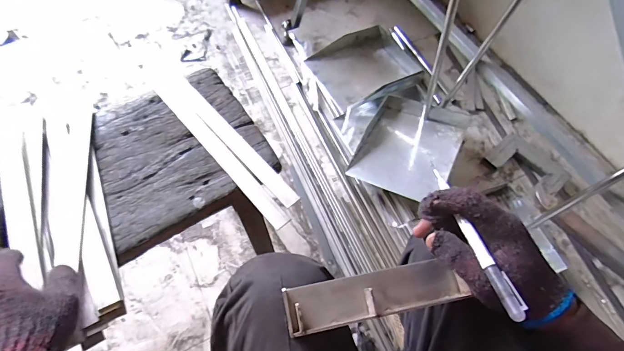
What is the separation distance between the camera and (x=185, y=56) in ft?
3.709

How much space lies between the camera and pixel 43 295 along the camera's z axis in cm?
31.6

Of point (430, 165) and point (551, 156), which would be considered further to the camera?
point (551, 156)

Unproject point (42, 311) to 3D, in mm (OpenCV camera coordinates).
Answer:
(-241, 122, 301)

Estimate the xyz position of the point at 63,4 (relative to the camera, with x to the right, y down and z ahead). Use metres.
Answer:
(-0.882, -0.608, 1.195)

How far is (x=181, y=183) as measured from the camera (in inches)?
19.31

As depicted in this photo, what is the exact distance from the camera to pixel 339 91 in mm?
1073

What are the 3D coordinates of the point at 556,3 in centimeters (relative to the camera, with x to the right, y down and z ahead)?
(64.6, -45.4, 89.0)

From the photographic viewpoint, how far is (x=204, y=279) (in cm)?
80.3

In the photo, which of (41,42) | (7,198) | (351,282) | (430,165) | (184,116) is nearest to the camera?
(351,282)

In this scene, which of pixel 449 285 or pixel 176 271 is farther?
pixel 176 271

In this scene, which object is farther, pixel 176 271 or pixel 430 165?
pixel 430 165

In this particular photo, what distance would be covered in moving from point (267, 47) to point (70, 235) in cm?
91.4

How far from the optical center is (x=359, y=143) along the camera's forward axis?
0.952 meters

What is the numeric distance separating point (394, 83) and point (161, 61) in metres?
0.763

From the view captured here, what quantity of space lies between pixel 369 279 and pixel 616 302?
0.841 metres

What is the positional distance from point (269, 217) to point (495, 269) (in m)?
0.287

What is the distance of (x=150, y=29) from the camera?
1.178 m

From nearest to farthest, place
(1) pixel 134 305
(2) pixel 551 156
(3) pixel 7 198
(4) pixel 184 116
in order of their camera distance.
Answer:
(3) pixel 7 198
(4) pixel 184 116
(1) pixel 134 305
(2) pixel 551 156

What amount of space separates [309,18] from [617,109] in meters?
0.976

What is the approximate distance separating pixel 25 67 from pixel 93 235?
0.984 meters

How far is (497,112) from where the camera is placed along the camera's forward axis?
1093mm

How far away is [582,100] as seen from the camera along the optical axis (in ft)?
3.143
